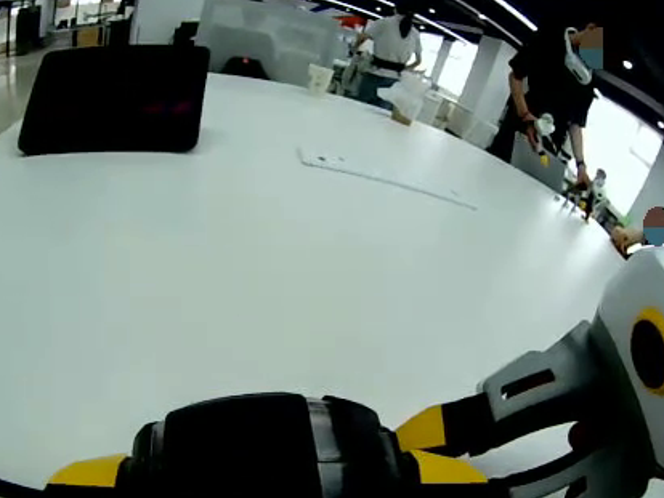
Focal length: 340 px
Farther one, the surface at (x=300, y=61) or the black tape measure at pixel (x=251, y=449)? The surface at (x=300, y=61)
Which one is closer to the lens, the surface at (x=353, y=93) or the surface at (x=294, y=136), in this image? The surface at (x=294, y=136)
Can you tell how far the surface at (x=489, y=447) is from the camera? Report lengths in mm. Approximately 123 mm
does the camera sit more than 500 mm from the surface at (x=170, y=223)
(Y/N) N
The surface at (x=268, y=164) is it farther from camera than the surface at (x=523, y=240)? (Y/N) N
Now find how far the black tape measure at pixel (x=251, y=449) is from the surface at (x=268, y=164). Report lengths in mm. Approximately 365 mm
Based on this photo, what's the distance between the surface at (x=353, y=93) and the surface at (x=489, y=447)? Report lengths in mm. Approximately 3027 mm
